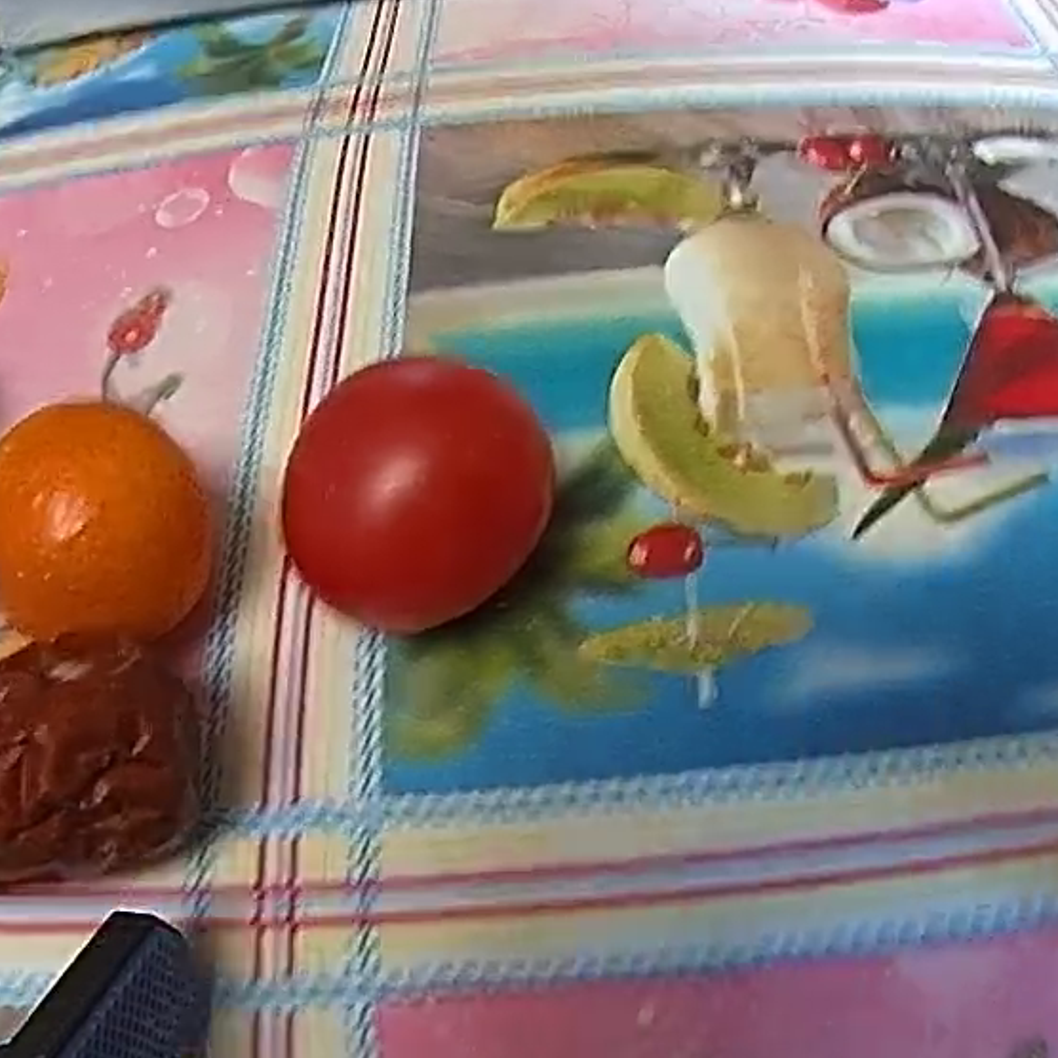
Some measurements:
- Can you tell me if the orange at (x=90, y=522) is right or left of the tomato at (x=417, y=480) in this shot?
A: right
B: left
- B
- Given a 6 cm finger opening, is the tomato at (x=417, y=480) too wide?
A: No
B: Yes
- A
